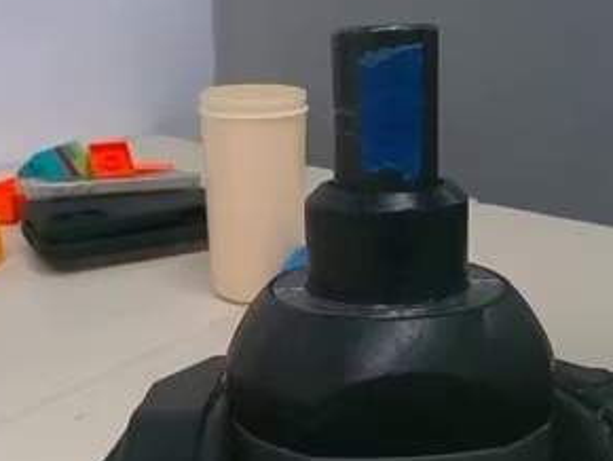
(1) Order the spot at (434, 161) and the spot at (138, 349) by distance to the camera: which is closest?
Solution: The spot at (434, 161).
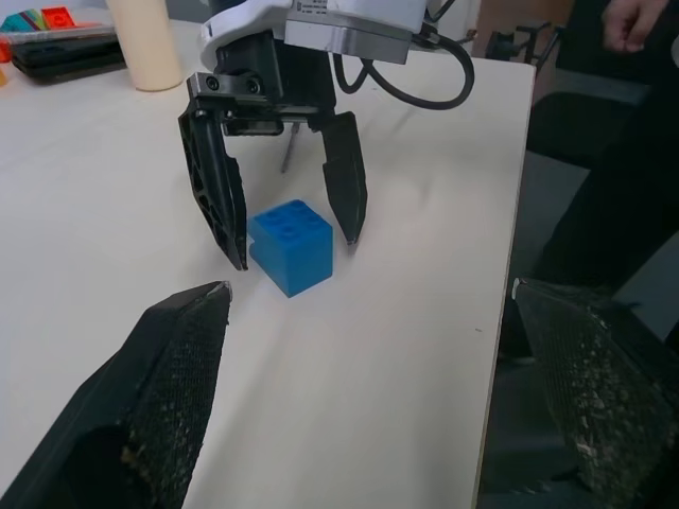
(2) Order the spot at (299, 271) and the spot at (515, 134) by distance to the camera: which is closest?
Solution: The spot at (299, 271).
